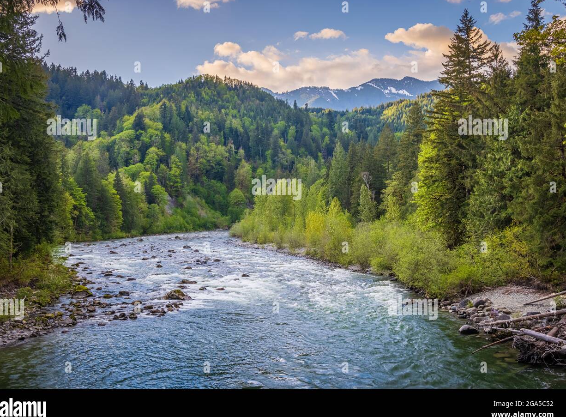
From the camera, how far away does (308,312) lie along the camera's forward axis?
2012cm

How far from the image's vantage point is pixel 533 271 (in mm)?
20001

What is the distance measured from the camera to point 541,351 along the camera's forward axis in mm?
12388

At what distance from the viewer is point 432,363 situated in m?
13.0

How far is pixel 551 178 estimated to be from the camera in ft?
48.9

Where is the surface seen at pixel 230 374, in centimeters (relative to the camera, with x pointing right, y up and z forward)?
(-176, -552, 1185)

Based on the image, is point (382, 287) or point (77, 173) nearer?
point (382, 287)

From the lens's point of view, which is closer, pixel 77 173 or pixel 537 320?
pixel 537 320

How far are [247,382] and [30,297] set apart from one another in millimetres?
14344

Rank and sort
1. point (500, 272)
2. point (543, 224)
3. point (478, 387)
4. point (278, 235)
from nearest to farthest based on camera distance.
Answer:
point (478, 387) → point (543, 224) → point (500, 272) → point (278, 235)

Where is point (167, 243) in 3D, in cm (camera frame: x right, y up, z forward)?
(-2047, -623, 6315)

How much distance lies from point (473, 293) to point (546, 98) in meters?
12.4

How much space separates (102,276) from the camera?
29.7 m

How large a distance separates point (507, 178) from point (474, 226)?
15.3ft

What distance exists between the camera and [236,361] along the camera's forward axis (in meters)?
13.0

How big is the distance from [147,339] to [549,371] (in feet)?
48.6

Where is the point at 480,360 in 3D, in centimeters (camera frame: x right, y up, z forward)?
(707, -545, 1296)

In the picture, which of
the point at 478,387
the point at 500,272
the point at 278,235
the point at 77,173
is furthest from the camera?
the point at 77,173

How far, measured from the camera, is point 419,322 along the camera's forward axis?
1801 cm

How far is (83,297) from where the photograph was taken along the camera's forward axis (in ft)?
71.4

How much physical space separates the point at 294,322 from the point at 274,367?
5716 millimetres

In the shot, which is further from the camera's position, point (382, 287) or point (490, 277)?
point (382, 287)

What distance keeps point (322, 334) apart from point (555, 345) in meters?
8.57
